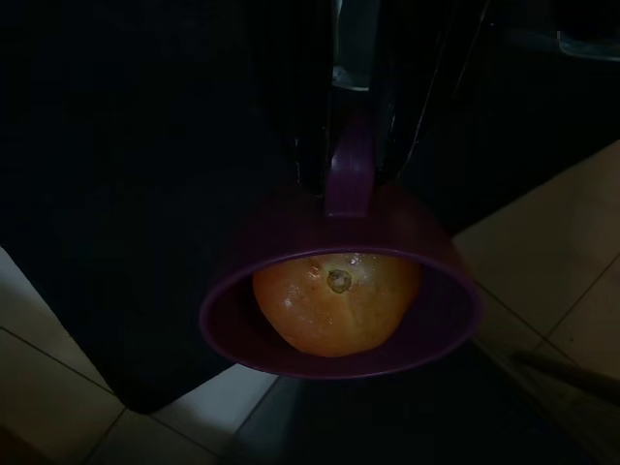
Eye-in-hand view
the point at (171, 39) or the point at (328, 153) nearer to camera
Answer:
the point at (328, 153)
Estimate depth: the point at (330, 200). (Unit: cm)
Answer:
about 8.7cm
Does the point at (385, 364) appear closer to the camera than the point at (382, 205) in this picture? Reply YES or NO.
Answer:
NO
